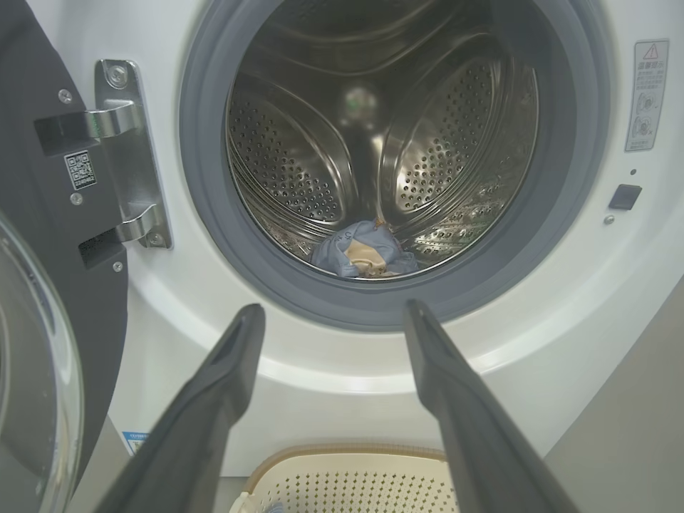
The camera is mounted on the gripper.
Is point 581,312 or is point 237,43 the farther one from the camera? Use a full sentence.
As for point 581,312 and point 237,43, the farther away is point 581,312.
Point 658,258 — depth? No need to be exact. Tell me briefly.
Along the camera's viewing axis, point 658,258 is 0.31 metres out.
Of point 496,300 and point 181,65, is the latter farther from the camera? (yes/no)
no
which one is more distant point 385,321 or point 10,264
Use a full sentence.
In terms of distance to the camera, between point 385,321 and point 10,264 the larger belongs to point 385,321.
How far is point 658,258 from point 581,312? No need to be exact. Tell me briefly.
Going straight from point 658,258 to point 581,312 covers 0.08 metres.
